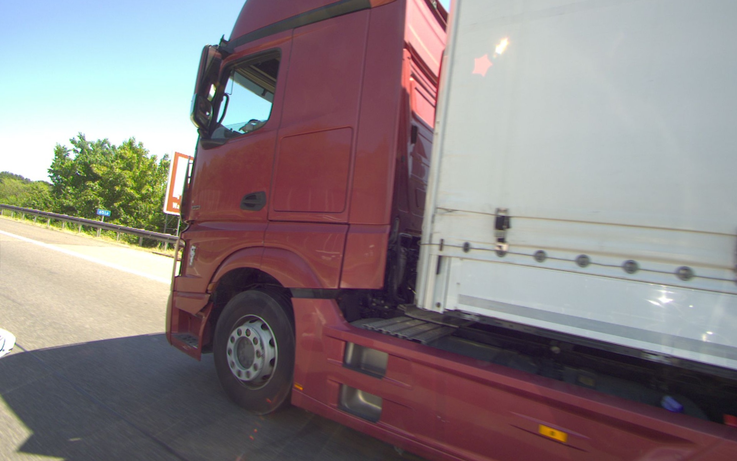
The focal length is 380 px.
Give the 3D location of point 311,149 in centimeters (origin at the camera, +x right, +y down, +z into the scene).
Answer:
(-45, -66, 287)

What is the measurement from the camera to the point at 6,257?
9.13 metres

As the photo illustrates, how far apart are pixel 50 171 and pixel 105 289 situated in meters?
32.4

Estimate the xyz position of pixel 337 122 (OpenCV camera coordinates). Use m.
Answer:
(-0.25, -0.87, 2.91)

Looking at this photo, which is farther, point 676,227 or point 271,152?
point 271,152

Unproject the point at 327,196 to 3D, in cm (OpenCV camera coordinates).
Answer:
(-31, -30, 272)

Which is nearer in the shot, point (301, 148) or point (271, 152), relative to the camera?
point (301, 148)

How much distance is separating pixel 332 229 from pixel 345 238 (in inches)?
4.7

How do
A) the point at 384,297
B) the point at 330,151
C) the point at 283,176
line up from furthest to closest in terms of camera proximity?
the point at 283,176, the point at 330,151, the point at 384,297

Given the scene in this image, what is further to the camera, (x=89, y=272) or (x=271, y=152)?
(x=89, y=272)

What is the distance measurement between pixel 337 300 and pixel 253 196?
1140 millimetres

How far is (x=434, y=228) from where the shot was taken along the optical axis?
7.52ft

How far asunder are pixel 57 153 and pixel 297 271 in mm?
38076

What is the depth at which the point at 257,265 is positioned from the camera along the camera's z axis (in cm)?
315

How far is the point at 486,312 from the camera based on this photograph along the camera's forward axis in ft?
12.5

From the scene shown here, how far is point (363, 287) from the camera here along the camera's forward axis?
2508mm

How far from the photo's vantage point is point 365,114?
2.61m

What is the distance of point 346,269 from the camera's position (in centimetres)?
261

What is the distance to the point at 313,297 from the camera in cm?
291

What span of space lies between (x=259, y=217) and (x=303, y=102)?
99 cm

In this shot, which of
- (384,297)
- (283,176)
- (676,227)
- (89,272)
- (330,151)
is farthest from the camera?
(89,272)

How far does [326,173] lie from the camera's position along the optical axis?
9.07 ft

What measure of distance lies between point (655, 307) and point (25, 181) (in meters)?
49.9
